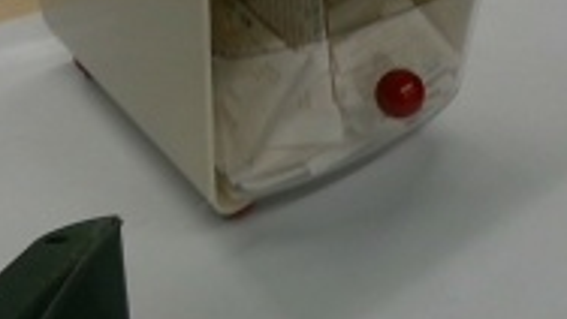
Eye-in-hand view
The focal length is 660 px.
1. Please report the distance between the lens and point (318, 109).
8.9 in
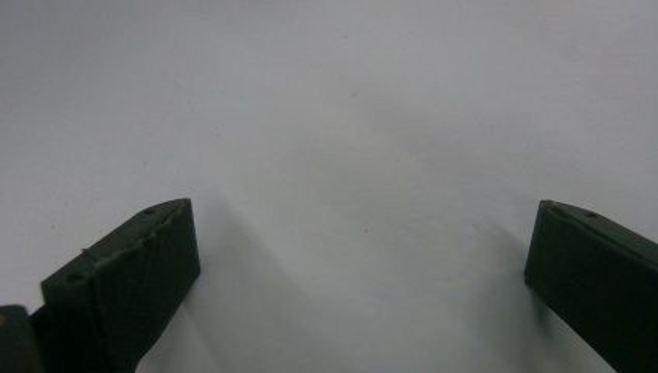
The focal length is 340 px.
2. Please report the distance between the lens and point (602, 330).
2.6 in
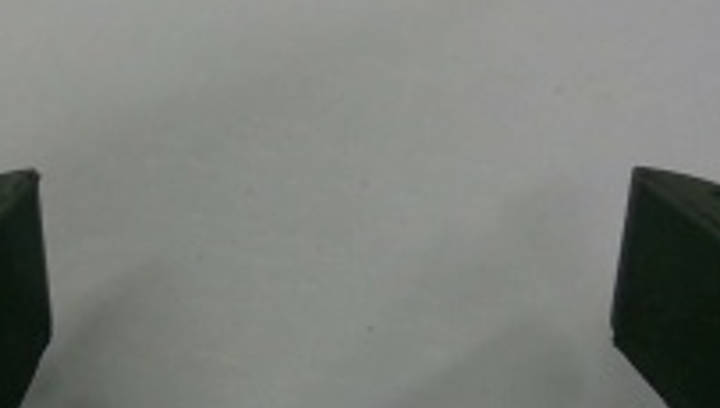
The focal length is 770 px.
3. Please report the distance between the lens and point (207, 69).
5.3 in
